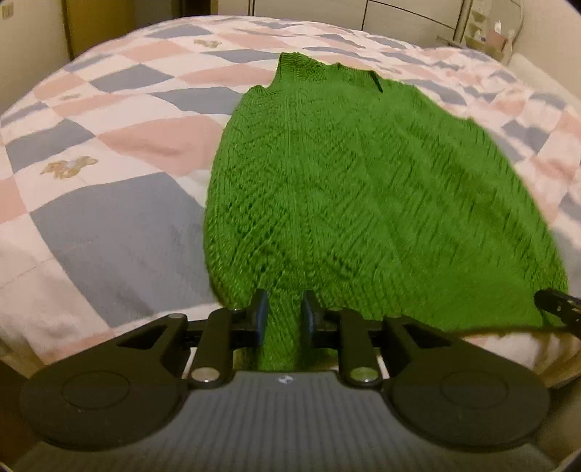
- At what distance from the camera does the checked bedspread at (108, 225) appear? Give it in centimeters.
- Somewhere near 16.4 cm.
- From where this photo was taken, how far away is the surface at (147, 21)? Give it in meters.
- Depth: 2.288 m.
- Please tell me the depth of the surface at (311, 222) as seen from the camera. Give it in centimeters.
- 18.1 cm, roughly.
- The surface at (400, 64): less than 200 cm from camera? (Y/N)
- Y.
